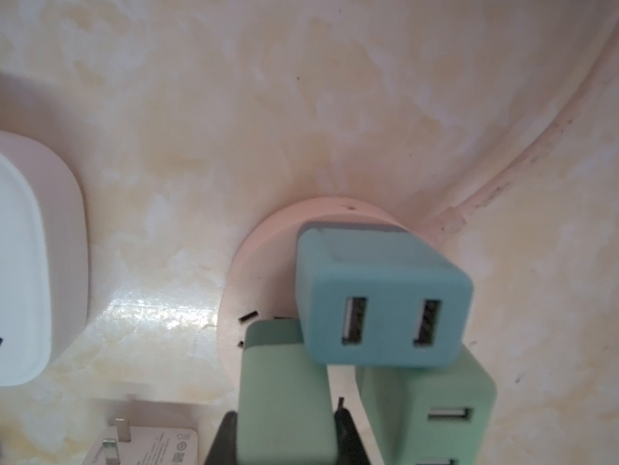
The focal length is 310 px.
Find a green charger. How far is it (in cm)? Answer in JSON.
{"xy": [286, 434], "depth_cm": 7.5}
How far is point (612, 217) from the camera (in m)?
0.148
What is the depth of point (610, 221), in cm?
14.8
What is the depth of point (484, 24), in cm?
12.1
